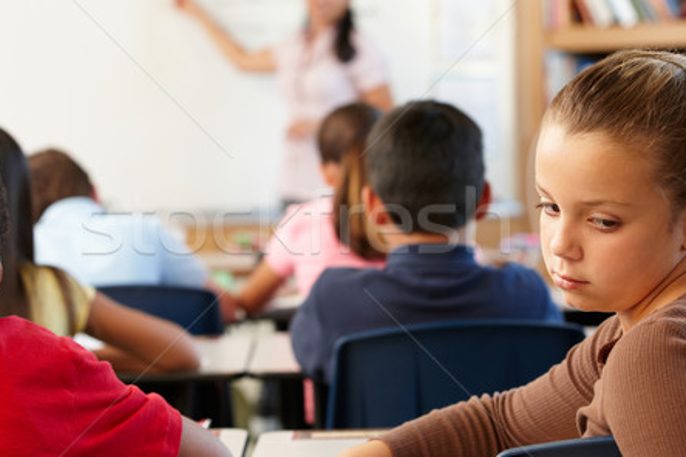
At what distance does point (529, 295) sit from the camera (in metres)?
1.93

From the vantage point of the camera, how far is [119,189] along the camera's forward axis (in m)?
4.75

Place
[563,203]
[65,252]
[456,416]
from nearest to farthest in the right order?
[563,203] < [456,416] < [65,252]

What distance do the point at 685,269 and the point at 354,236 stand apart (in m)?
1.43

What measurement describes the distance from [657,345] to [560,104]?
280 millimetres

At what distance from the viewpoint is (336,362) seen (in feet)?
5.86

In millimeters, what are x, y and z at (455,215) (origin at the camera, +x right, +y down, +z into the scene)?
(217, -26, 2002)

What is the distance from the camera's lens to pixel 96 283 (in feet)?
8.35

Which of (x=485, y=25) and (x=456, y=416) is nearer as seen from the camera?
(x=456, y=416)

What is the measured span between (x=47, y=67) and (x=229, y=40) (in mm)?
856

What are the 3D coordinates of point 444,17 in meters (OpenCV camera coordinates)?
(0.48, -1.00, 4.90)

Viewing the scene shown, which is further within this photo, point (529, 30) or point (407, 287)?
point (529, 30)

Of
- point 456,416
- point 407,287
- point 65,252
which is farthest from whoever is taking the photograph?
point 65,252

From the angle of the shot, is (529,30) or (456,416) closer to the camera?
(456,416)

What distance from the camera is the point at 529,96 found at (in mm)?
4677

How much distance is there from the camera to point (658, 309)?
3.17ft

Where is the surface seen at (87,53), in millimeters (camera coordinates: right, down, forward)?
(-1187, -815, 4714)

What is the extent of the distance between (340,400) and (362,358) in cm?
9

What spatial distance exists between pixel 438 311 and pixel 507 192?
3.13m

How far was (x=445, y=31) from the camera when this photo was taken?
491 cm

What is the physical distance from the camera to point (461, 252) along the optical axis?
192 cm

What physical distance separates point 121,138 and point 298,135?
83 cm

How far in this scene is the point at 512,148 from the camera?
194 inches
